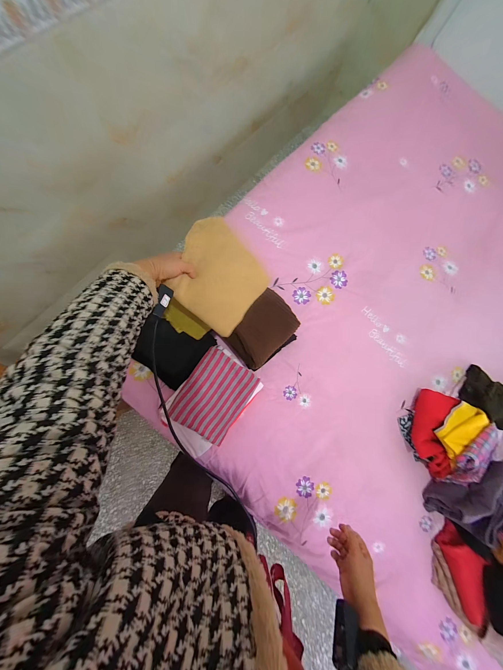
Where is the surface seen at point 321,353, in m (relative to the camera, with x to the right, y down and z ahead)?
(0.244, 0.063, 0.790)

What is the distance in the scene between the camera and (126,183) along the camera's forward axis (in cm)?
81.8

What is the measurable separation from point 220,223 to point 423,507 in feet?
3.385

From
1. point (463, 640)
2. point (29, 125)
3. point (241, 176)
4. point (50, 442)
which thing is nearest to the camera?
point (50, 442)

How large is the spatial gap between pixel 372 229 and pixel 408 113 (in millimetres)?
568

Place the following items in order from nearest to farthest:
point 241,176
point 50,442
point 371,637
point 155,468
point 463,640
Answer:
point 50,442 → point 371,637 → point 463,640 → point 155,468 → point 241,176

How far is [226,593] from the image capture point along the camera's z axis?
8.05 inches

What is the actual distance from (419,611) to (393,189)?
1.407 metres

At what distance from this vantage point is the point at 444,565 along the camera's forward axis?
680 millimetres

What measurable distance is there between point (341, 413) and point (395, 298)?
1.496 ft

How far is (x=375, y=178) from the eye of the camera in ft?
2.936

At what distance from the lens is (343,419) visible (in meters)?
0.765

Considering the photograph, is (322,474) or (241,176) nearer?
(322,474)

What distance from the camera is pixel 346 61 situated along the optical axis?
1.256 m

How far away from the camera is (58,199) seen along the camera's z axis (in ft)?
2.393

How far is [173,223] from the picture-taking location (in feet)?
3.622

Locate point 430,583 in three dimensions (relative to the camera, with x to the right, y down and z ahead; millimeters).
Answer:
(539, 748, 686)

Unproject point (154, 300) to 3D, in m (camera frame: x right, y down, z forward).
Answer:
(-0.167, -0.060, 0.395)

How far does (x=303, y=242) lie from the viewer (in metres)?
0.817

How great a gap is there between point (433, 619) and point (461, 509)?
1.186 feet

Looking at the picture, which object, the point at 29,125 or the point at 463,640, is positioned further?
the point at 463,640

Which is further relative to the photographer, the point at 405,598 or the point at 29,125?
the point at 405,598

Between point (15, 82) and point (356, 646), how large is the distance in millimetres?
1164
